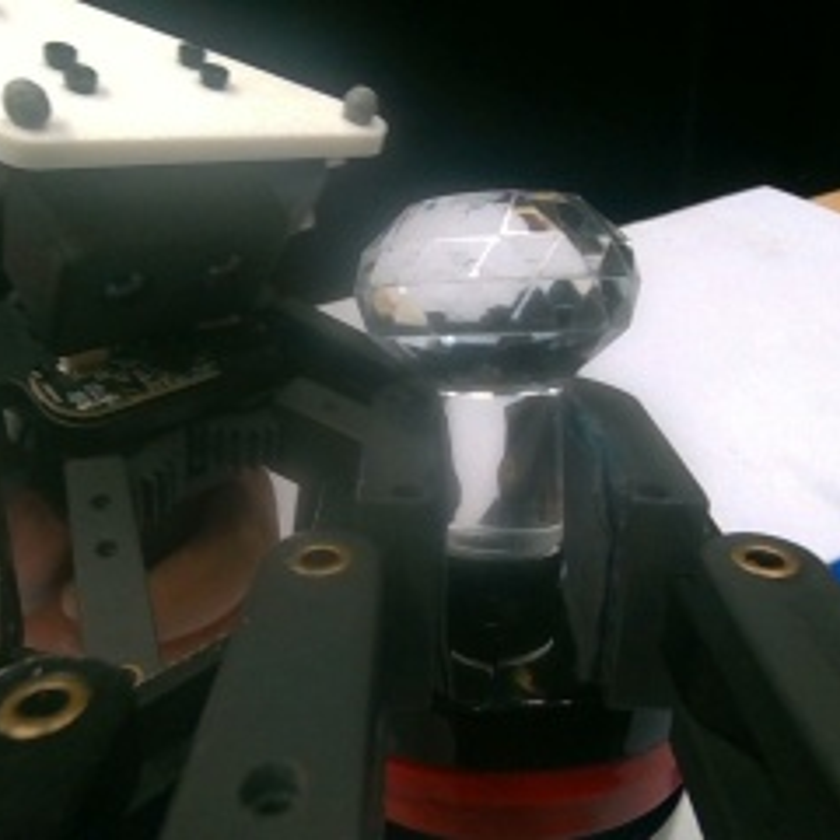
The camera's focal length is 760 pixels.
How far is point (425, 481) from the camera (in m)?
0.07
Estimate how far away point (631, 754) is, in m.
0.09
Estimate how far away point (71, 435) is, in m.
0.13
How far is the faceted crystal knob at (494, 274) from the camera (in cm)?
9.3
